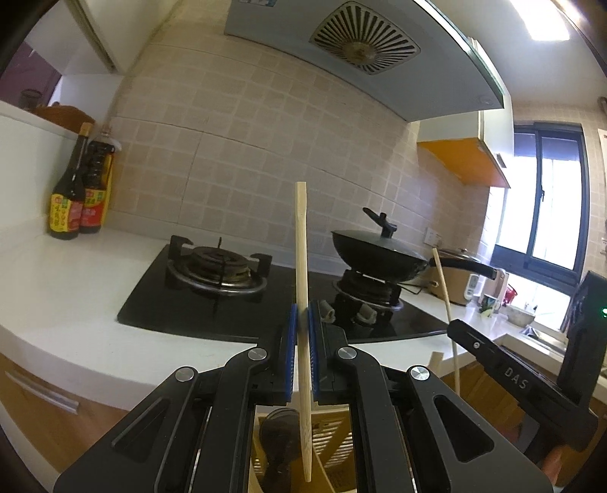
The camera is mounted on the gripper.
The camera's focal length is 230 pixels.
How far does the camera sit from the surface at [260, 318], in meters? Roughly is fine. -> 0.35 m
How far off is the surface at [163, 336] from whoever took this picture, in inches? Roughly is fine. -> 9 in
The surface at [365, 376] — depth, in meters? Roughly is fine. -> 0.07 m
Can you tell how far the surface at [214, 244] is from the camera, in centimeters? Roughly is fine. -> 72 cm
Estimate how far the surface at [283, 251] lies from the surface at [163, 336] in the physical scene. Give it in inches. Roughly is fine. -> 24 in
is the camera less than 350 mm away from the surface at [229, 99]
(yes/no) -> no
